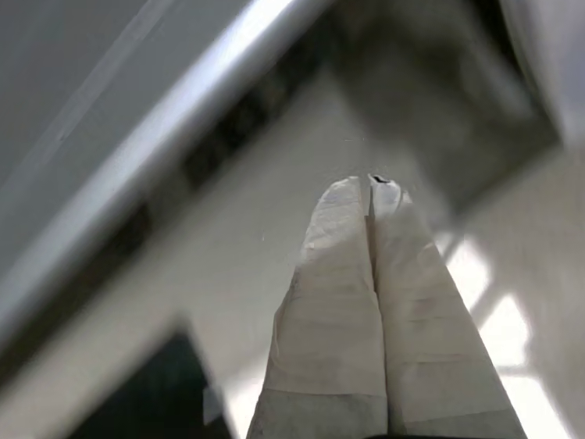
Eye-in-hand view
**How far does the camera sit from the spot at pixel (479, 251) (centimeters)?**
34.4

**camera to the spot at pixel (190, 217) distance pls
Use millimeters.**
492

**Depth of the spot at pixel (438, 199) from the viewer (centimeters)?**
36.4

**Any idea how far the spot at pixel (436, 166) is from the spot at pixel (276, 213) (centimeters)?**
14.5

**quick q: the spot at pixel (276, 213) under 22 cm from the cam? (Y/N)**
N.

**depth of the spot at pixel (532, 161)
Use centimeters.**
32.7

